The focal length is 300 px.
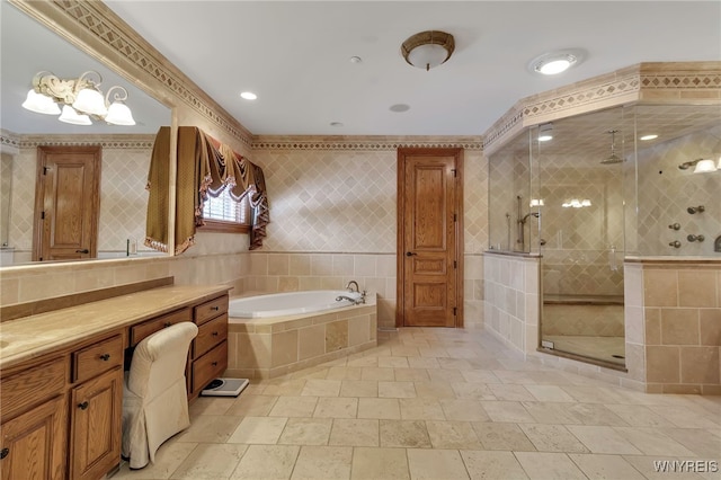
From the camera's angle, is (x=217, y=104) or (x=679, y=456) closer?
(x=679, y=456)

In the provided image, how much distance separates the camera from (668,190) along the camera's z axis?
9.84ft

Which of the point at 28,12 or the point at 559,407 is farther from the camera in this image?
the point at 559,407

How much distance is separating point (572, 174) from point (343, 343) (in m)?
3.68

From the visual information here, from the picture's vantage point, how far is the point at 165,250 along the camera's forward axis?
91.4 inches

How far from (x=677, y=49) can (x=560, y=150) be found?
1.48 metres

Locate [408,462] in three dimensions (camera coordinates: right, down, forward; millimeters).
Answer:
(247, 1150, 1526)

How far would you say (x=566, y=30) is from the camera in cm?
190

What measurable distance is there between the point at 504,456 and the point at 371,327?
5.69ft

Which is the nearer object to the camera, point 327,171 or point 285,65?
point 285,65

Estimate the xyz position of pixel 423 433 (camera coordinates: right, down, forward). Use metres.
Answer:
(0.37, 1.15, 1.76)

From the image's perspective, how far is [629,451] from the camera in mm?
1620

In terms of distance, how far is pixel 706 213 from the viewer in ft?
9.50

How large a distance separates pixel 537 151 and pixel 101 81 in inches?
146

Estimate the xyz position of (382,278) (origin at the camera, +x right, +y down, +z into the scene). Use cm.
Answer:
(29, 51, 391)

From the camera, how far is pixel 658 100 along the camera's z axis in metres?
2.33

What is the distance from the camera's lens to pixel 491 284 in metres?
3.68

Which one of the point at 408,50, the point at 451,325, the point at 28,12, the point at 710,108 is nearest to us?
the point at 28,12

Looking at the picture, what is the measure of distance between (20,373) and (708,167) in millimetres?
4928

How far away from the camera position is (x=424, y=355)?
9.71 ft

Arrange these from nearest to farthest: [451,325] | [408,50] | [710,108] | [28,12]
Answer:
[28,12] < [408,50] < [710,108] < [451,325]

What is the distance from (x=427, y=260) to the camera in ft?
12.9

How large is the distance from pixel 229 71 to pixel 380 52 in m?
1.24
